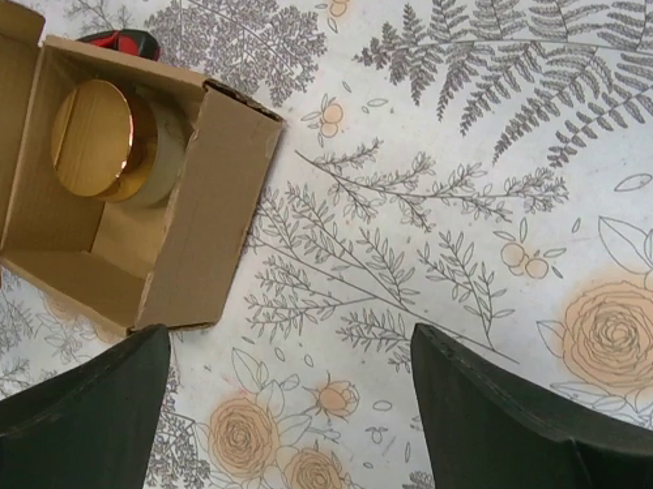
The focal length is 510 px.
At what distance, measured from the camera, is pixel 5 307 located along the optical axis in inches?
12.69

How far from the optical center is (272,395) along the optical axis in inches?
9.60

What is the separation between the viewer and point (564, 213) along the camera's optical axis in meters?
0.206

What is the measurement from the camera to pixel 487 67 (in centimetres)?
22.4

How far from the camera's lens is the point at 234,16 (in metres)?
0.277

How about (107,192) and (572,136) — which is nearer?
(572,136)

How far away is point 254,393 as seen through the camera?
24.8 cm

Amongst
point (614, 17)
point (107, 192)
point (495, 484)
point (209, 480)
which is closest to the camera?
point (495, 484)

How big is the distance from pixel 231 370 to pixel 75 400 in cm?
17.3

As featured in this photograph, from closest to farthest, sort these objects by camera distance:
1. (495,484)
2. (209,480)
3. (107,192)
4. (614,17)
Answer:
(495,484) < (614,17) < (107,192) < (209,480)

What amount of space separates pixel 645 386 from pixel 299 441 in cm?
14.2

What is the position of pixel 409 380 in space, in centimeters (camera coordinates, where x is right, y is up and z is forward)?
(3.5, -5.9, 22.1)

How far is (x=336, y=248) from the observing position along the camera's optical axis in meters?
0.240

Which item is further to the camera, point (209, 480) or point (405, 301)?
point (209, 480)

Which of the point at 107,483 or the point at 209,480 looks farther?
the point at 209,480

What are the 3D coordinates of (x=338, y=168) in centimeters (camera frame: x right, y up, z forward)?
(0.5, 3.5, 24.4)

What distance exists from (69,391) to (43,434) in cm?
1.8

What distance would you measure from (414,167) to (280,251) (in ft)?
0.244

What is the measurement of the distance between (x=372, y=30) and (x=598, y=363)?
0.567 feet

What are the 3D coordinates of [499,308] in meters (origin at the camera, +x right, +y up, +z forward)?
(0.070, -0.026, 0.211)

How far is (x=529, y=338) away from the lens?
205 mm

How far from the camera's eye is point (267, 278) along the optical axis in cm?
25.2

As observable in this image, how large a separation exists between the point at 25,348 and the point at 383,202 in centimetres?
24.6
